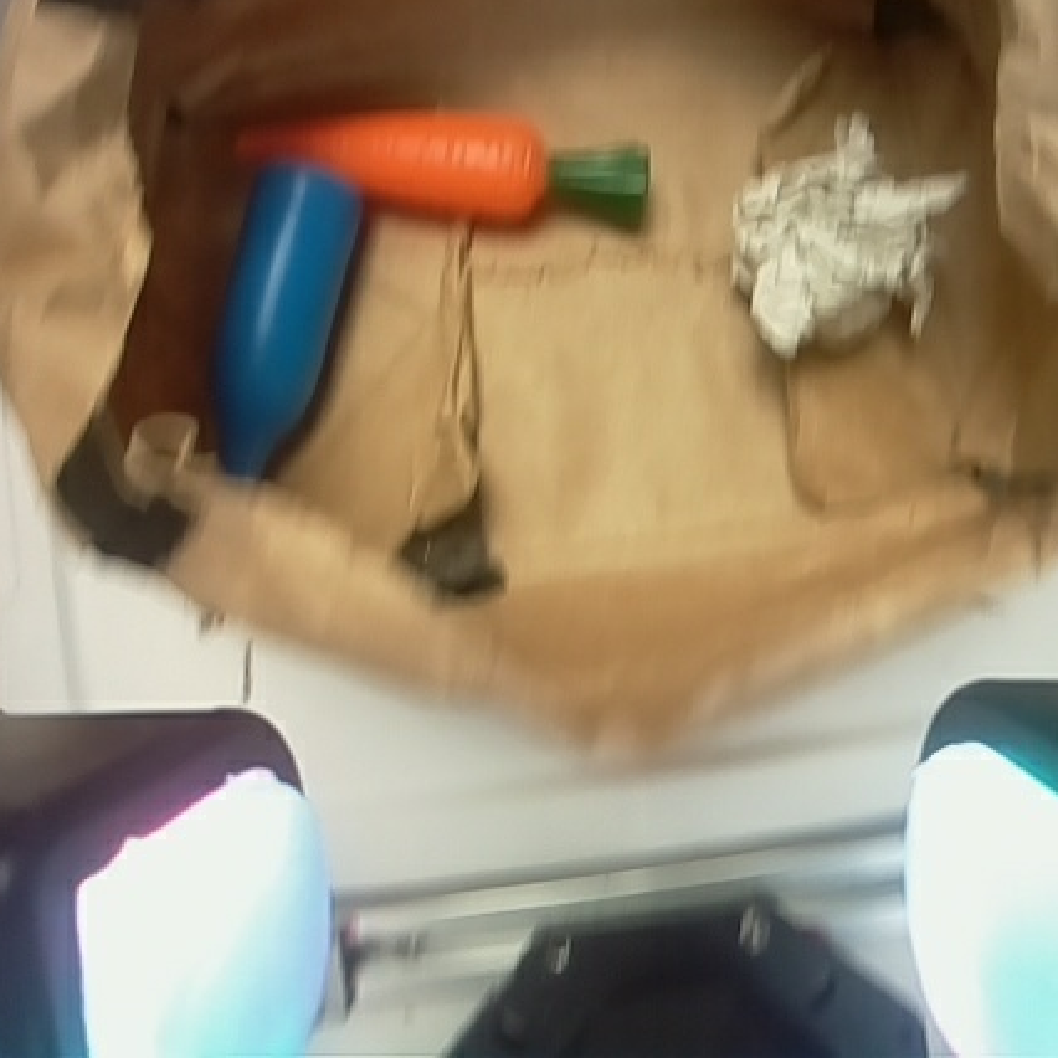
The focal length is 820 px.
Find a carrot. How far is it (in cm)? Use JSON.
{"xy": [438, 162], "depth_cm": 24.3}
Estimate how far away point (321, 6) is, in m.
0.24
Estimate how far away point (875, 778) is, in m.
0.26
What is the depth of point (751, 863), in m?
0.26
